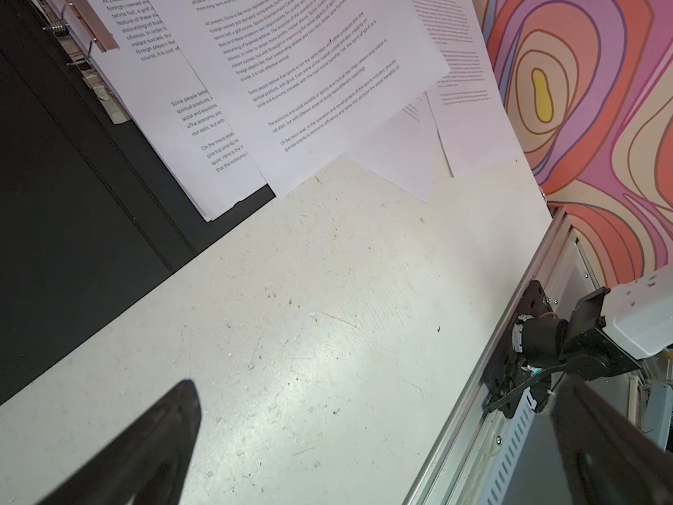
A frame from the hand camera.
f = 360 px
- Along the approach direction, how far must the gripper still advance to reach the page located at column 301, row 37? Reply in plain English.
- About 35.2 centimeters.
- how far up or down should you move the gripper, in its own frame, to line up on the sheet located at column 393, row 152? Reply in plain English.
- The gripper should go 6.0 centimeters down.
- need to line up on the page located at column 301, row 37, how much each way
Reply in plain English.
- Correction is 7.2 centimeters left and 6.2 centimeters up.
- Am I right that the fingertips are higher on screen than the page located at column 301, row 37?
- No.
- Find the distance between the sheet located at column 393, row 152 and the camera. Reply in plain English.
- About 43.7 centimeters from the camera.
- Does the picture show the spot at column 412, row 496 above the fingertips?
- No.
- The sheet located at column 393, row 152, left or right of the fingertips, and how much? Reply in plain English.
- Should be 3.0 centimeters right.
